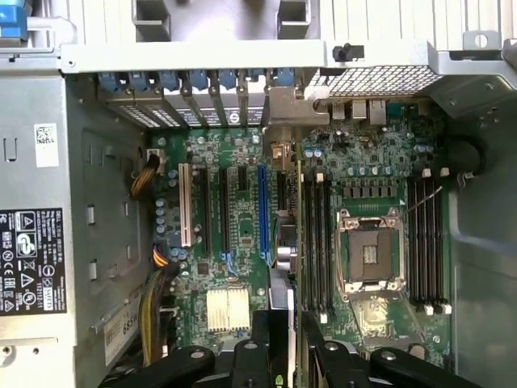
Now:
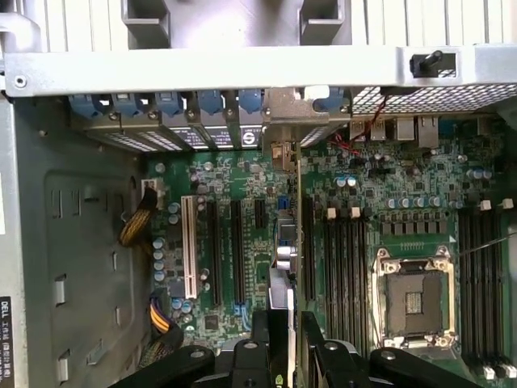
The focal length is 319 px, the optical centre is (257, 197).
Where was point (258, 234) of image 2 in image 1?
[242, 197]
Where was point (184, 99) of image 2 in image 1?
[180, 79]
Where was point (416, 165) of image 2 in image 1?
[371, 140]
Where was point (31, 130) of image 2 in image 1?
[74, 98]
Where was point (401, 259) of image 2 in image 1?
[359, 218]
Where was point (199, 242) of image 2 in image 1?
[193, 202]
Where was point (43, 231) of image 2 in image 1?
[80, 169]
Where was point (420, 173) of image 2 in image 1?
[374, 147]
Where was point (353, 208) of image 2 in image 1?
[318, 174]
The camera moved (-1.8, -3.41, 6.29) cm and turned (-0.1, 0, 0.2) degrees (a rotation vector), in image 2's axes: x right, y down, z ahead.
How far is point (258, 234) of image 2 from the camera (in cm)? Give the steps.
Match in image 1: (242, 197)
Lens distortion: small
Corrected for the turn = (242, 197) rotated by (0.1, 0, -0.2) degrees = (242, 196)
Shift in y = 196 - 234 = -38 px
Pixels from centre = 196 - 197 = -1 px
Depth = (focal length * move down - pixels from centre * move ahead) / shift = (319 * (-3.41) - (-1) * 6.29) / (-38) = (-1087.79 - (-6.29)) / (-38) = -1081.5 / (-38) = 28.5 cm
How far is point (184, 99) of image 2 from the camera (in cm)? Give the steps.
Match in image 1: (180, 79)
Lens distortion: small
Corrected for the turn = (180, 79) rotated by (0.1, 0, -0.2) degrees = (180, 79)
Shift in y = 79 - 99 = -20 px
Pixels from centre = 79 - 197 = -118 px
Depth = (focal length * move down - pixels from centre * move ahead) / shift = (319 * (-3.41) - (-118) * 6.29) / (-20) = (-1087.79 - (-742.22)) / (-20) = -345.57 / (-20) = 17.3 cm
